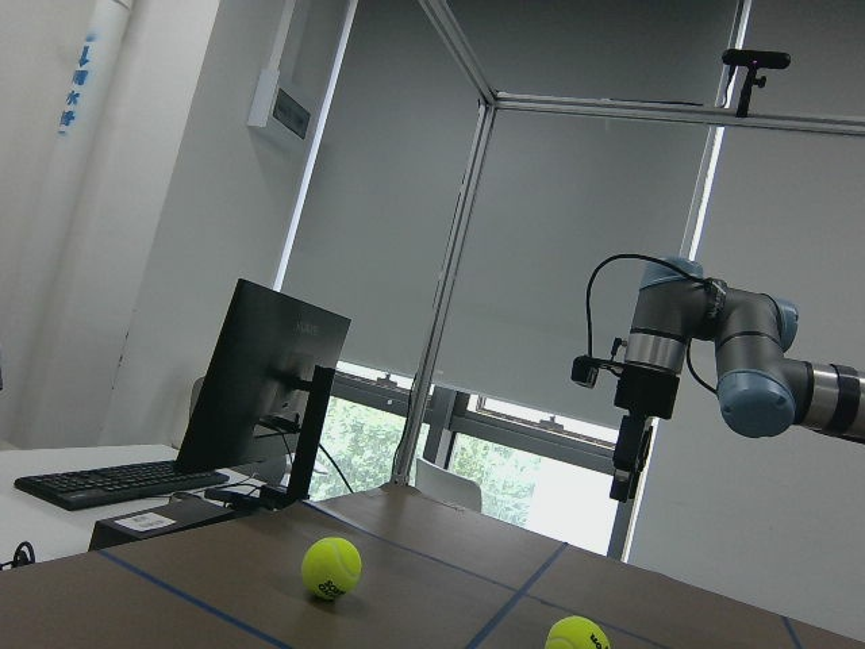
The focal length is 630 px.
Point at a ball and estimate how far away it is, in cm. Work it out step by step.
Position in the image: (331, 560)
Edge pixels: (310, 546), (352, 588)
Size in pixels = √((352 - 310)² + (588 - 546)²) = 59 px
Actual size ≈ 6.8 cm
Distance = focal length × actual size / size in pixels = 630 × 6.8 / 59 = 72.6 cm
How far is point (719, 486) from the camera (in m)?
2.210
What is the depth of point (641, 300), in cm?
84.6
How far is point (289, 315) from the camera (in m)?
1.167
